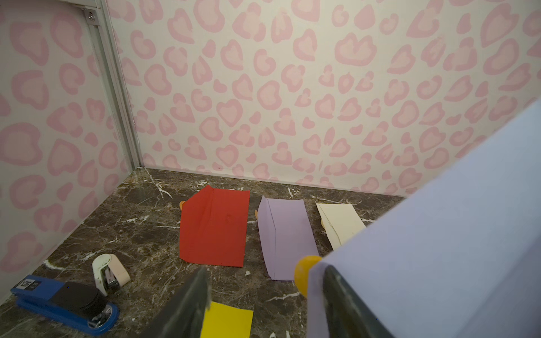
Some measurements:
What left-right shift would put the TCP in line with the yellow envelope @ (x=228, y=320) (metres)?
Left: 0.057 m

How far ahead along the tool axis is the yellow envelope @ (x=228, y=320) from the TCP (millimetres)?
105 mm

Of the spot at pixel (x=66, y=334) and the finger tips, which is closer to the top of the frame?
The finger tips

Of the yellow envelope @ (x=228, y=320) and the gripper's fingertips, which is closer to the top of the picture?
The gripper's fingertips

